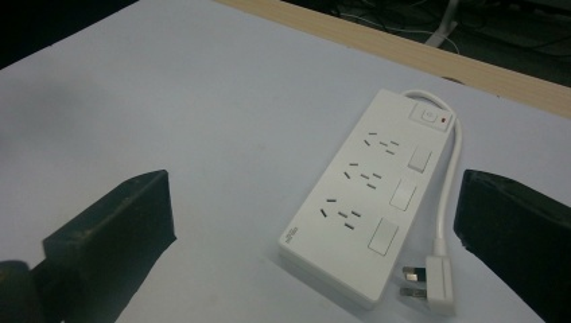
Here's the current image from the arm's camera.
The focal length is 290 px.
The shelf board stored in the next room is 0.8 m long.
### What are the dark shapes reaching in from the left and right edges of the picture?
The gripper's fingers

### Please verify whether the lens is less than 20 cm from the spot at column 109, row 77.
No

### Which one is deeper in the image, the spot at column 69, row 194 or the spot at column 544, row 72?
spot at column 544, row 72

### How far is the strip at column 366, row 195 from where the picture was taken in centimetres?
25.2

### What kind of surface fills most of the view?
A pale, flat tabletop

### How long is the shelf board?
The shelf board is 0.8 m long.

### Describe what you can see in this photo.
A white power strip with three sets of sockets and several switches lies on a pale tabletop, with its cord running along its right side to a plug. Dark gripper fingers reach in from the left and right edges. Behind the light wooden edge of the table, some cables can be seen in a dim area.

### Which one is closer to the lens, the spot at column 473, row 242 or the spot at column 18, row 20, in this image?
spot at column 473, row 242

